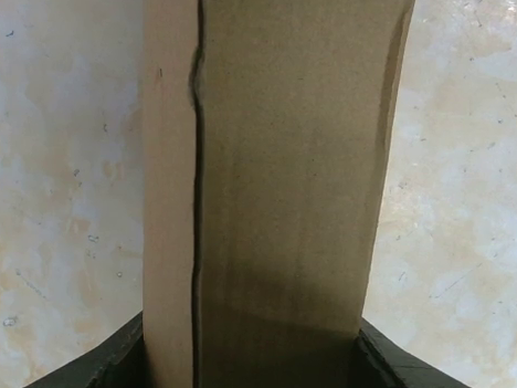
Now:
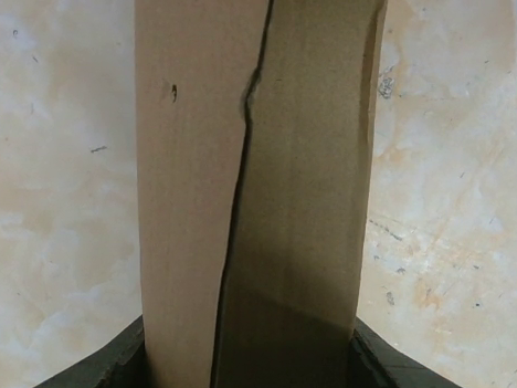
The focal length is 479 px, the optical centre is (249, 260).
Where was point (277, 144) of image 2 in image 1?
moved
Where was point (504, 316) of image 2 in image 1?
hidden
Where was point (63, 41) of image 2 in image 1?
out of view
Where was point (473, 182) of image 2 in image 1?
hidden
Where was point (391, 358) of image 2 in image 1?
on the gripper
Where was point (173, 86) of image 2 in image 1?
moved
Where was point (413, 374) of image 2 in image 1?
on the gripper
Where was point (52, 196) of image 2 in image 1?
out of view
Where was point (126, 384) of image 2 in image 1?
on the gripper
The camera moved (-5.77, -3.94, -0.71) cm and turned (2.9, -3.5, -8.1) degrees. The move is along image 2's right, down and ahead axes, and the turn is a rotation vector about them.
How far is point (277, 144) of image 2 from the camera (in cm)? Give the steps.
Match in image 1: it moved, so can't triangulate
Depth by eye ≈ 9.6 cm
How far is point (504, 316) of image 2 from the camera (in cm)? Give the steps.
Match in image 1: hidden, so can't triangulate
Depth by eye ≈ 20.3 cm
